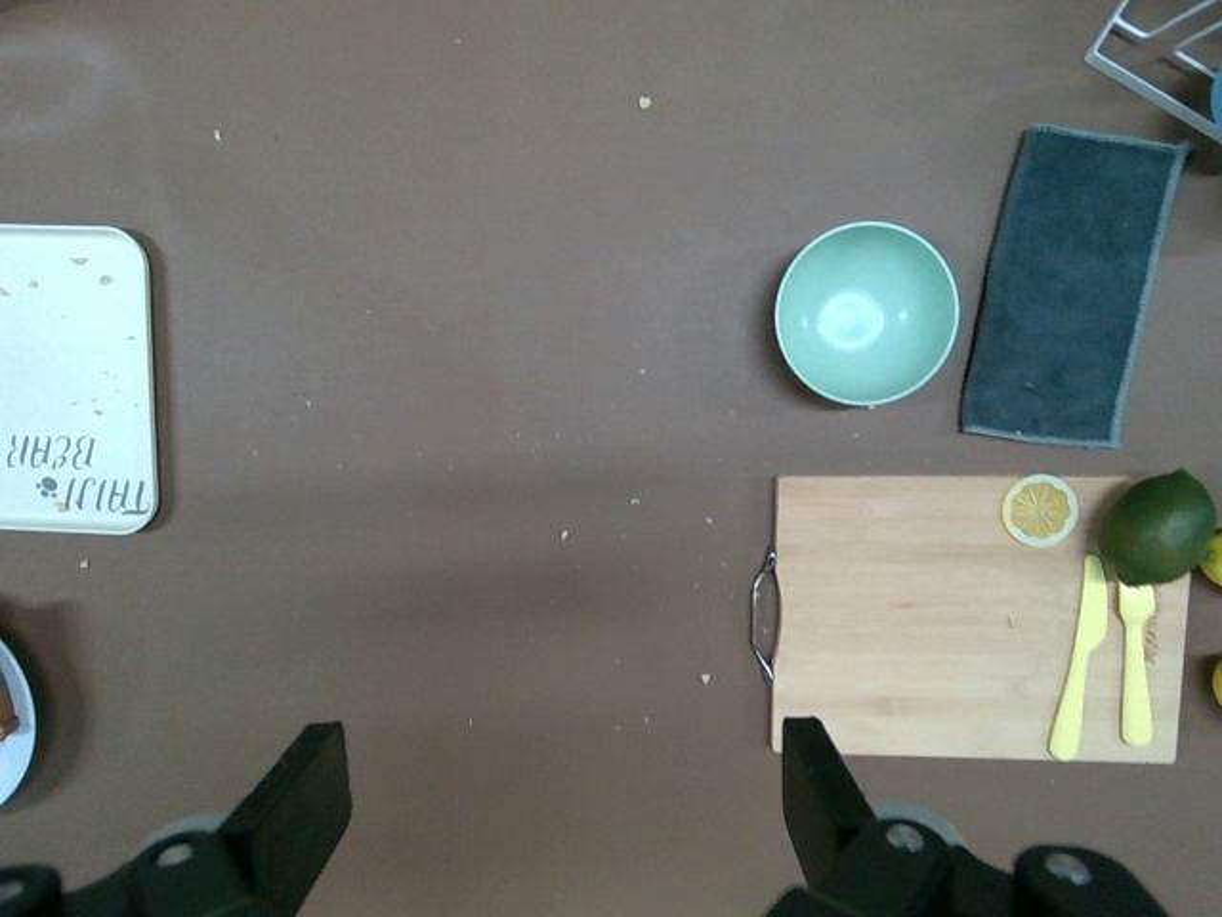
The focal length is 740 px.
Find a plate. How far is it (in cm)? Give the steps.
Location: (79, 428)
Edge pixels: (79, 228), (79, 532)
Span in pixels = 532 − 228 = 304 px
Physical span ≈ 26.7 cm
Distance from the camera = focal length × physical span / span in pixels = 740 × 26.7 / 304 = 65.0 cm
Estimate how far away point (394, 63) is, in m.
0.60
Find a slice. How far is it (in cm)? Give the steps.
Location: (1041, 505)
Edge pixels: (1003, 511), (1077, 511)
Span in pixels = 1077 − 1003 = 74 px
Physical span ≈ 5.8 cm
Distance from the camera = focal length × physical span / span in pixels = 740 × 5.8 / 74 = 58.0 cm
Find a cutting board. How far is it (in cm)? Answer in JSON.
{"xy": [927, 625], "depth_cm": 60.3}
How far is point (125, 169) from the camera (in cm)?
62.4
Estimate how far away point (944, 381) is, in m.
0.59
